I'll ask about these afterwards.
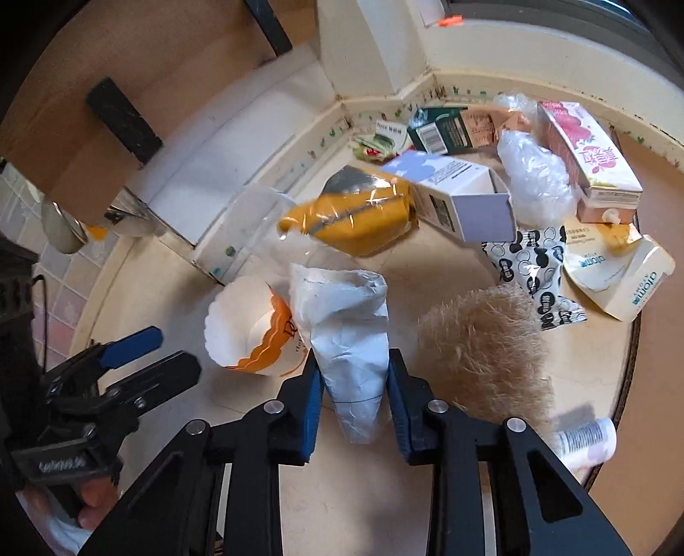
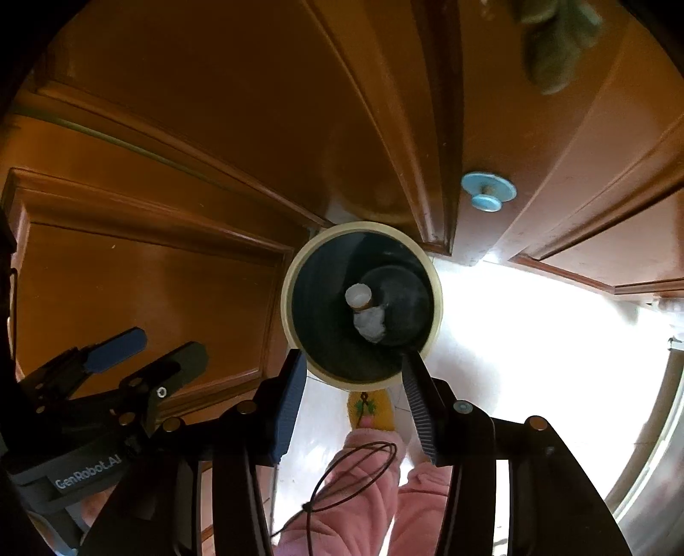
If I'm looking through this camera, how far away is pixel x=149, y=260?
Roughly 26.0cm.
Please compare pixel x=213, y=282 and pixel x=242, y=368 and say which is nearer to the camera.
Pixel x=213, y=282.
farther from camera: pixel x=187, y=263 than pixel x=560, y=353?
No.
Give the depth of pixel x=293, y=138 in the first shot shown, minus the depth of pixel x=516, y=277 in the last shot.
-17.7cm.
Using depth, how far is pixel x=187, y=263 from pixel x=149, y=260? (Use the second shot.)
Roughly 6.4cm.
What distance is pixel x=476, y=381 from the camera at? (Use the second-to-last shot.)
Roughly 9.7cm.
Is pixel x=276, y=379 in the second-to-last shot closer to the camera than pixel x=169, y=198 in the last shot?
Yes.
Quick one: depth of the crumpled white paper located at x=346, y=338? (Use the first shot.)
Roughly 10.6cm.
